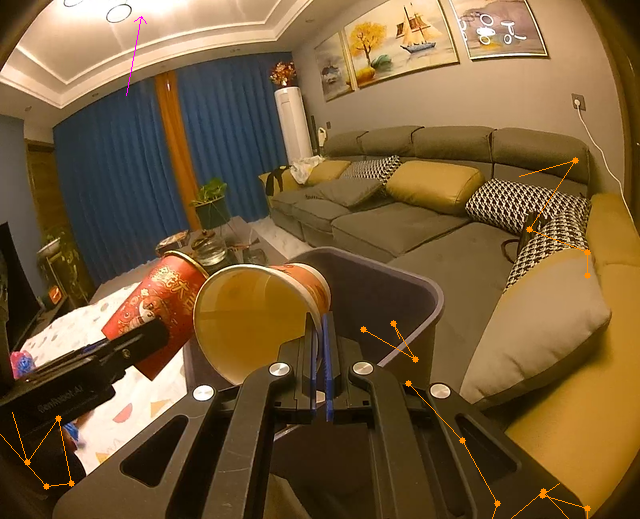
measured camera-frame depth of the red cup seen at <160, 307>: 13.4 centimetres
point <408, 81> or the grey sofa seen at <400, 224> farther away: point <408, 81>
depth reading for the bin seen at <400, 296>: 23.7 centimetres
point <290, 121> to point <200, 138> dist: 116.9 centimetres
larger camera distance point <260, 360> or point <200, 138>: point <200, 138>
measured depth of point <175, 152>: 248.7 centimetres
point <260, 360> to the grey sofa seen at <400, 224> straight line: 120.6 centimetres
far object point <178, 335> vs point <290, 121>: point <290, 121>
